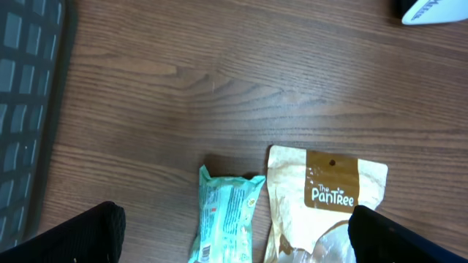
**Gripper's trailing side when heading for the PanTree pouch seen at (320,183), camera view: right or left?**
left

**Sideways bump of the PanTree pouch seen at (320,183) with the gripper: leading edge is left or right, camera view?**
right

